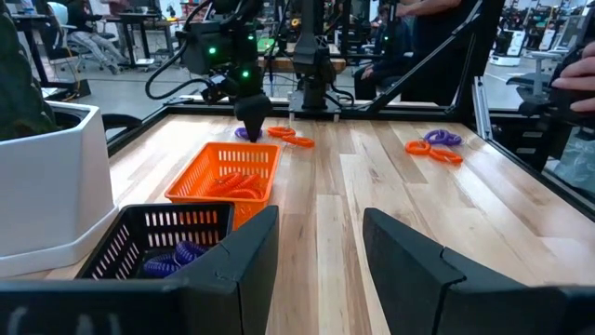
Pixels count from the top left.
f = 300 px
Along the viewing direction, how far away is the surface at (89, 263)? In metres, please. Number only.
0.236
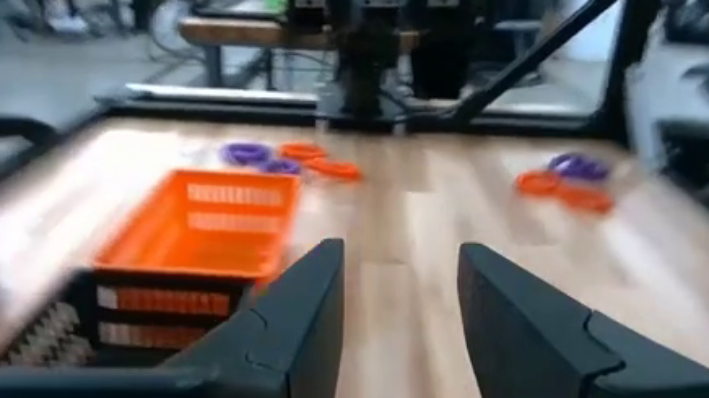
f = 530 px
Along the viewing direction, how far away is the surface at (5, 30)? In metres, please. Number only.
4.020
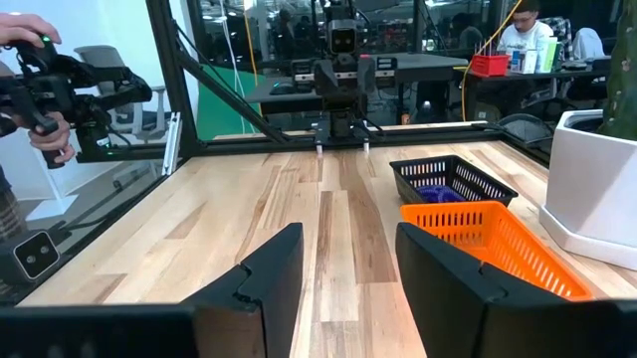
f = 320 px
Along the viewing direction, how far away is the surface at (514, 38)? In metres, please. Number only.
2.316
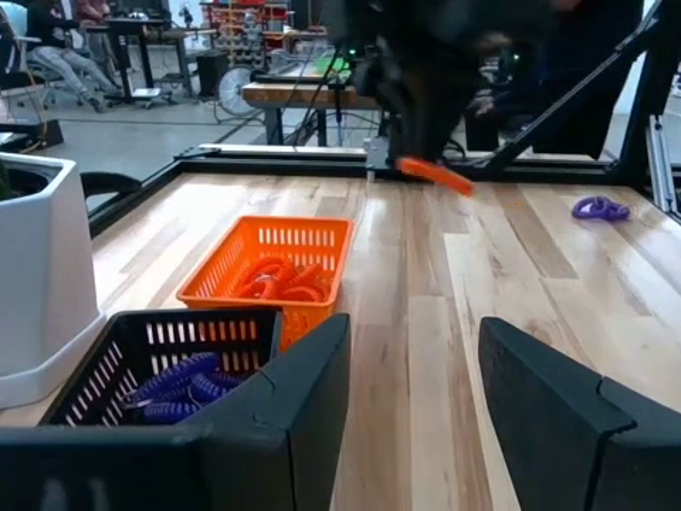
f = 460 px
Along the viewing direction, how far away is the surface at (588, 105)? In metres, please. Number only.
0.703
